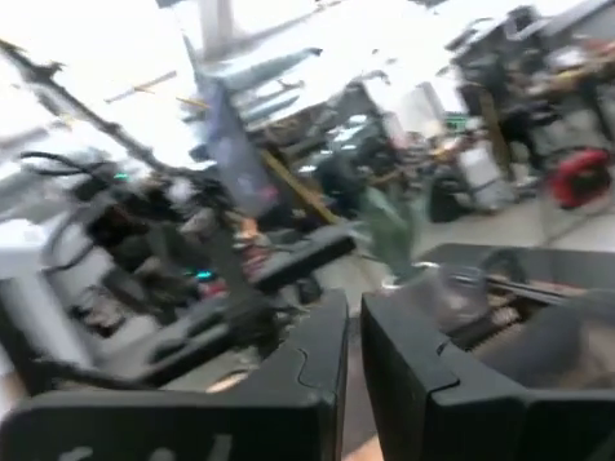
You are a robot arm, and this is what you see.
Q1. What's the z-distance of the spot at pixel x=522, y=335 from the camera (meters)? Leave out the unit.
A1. 0.397

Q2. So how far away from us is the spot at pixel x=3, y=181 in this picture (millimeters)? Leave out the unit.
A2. 3704

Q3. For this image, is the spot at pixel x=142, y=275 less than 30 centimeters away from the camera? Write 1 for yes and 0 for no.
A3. 0

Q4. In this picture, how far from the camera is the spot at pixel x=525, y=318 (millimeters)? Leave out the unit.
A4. 516

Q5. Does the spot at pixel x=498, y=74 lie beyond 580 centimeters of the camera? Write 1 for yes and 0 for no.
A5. 0

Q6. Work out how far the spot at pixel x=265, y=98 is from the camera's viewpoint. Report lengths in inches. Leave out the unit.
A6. 169.9

